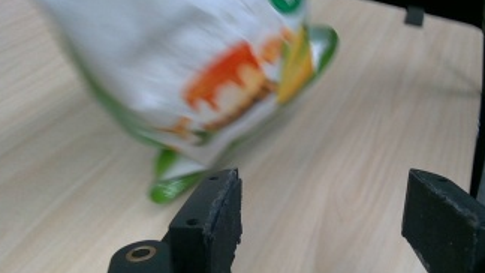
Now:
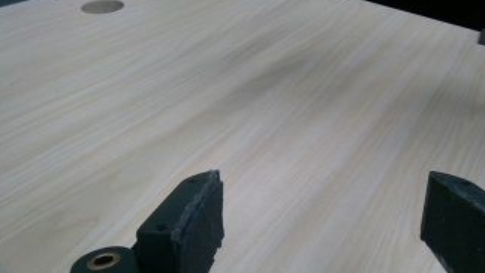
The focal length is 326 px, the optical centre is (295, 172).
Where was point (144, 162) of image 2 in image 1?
out of view
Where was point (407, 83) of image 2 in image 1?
[325, 77]
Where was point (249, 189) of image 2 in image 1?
[129, 233]
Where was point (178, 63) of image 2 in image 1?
[57, 75]
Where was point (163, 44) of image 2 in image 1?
[41, 51]
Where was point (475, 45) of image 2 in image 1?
[400, 28]
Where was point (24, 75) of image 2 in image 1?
out of view
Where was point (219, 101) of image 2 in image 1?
[103, 120]
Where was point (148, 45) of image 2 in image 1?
[21, 54]
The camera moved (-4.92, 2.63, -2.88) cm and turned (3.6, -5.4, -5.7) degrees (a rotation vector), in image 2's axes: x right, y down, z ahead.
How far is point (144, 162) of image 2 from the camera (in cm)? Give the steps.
In image 1: out of view, so can't triangulate
Depth by eye ≈ 22.9 cm
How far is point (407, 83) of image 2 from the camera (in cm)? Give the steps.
In image 1: (325, 77)
Lens distortion: small
Without the rotation = (325, 77) rotated by (-3.6, 5.4, 5.7) degrees = (364, 103)
Shift in x = 364 - 407 = -43 px
Pixels from centre = 364 - 295 = 69 px
Depth = (focal length × move right - pixels from centre × move ahead) / shift = (326 × (-4.92) - 69 × (-2.88)) / (-43) = (-1603.92 - (-198.72)) / (-43) = -1405.2 / (-43) = 32.7 cm
